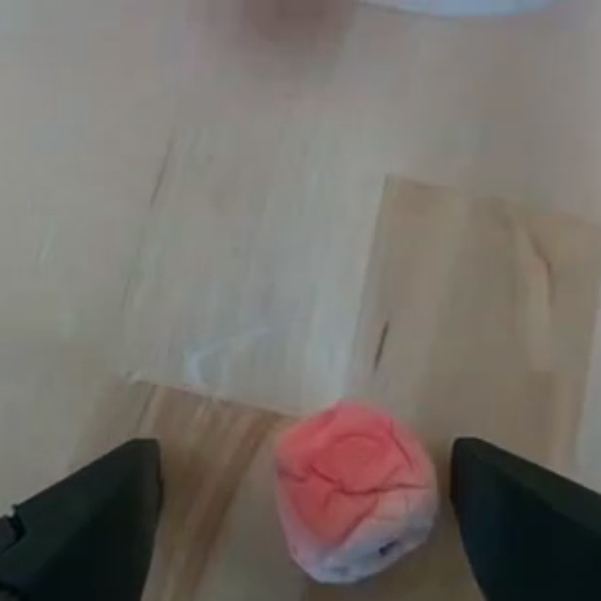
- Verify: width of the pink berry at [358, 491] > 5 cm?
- no
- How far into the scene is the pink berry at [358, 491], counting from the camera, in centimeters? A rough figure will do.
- around 9 cm
